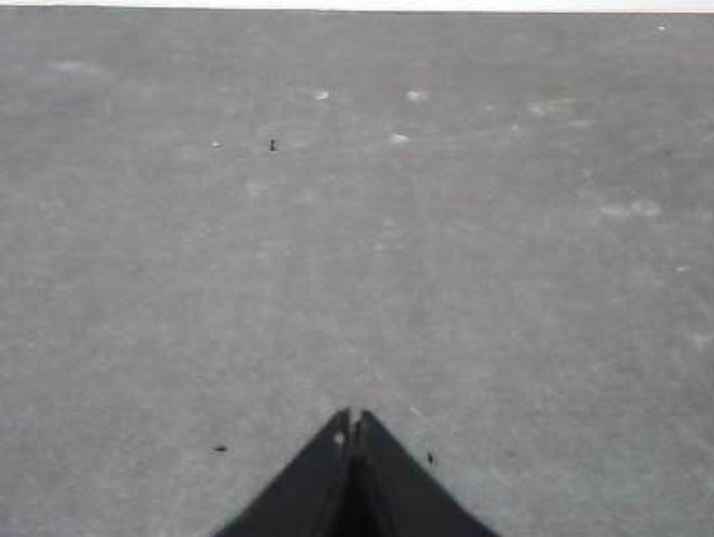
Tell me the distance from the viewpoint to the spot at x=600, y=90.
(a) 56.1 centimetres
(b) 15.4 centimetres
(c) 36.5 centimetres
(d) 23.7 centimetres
a

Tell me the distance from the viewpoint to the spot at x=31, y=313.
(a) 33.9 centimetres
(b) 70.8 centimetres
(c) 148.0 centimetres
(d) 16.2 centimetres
a

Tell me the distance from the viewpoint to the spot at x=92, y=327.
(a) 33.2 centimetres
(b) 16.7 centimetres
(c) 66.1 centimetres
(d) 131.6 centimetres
a

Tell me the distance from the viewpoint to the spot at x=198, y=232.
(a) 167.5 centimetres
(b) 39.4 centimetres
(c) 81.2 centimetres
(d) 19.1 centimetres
b

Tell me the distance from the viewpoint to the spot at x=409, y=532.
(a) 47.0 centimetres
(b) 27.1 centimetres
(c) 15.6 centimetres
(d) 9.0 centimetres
d

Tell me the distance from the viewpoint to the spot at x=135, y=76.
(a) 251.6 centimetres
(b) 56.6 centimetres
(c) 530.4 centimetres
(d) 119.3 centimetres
b

